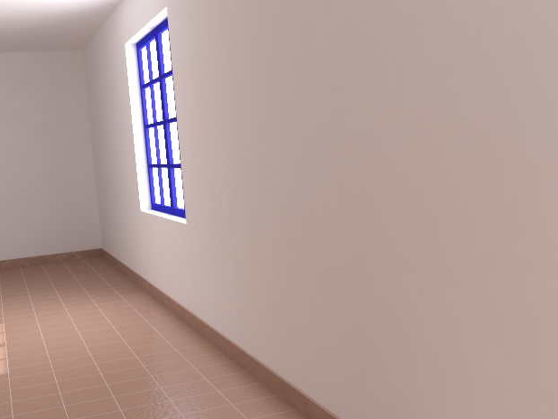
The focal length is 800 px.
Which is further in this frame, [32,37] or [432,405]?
[32,37]

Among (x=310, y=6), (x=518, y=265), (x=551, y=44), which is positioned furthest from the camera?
(x=310, y=6)

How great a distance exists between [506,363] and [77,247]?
825 centimetres

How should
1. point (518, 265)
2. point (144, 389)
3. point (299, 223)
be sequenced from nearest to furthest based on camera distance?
1. point (518, 265)
2. point (299, 223)
3. point (144, 389)

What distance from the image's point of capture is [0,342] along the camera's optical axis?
18.1 ft

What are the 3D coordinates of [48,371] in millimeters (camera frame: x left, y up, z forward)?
(1319, -926, 4651)

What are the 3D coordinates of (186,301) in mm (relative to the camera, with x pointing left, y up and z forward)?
(640, -634, 5588)

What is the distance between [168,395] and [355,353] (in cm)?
138

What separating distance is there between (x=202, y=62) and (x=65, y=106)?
5504 mm

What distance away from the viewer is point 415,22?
89.7 inches

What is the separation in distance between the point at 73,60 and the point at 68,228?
79.1 inches

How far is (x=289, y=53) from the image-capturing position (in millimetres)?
3245

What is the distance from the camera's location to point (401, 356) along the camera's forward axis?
8.53 ft

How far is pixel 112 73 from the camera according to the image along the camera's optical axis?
765cm

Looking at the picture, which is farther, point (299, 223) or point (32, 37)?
point (32, 37)

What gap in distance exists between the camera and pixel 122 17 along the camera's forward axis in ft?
22.4

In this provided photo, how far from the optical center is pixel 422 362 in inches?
97.3

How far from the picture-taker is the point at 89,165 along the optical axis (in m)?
9.72

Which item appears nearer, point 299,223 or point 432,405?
point 432,405

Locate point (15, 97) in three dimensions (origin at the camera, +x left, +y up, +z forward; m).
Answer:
(3.07, 1.31, 9.39)

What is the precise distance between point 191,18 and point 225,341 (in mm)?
1886

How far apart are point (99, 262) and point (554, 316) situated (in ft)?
26.0

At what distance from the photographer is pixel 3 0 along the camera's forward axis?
6.37m
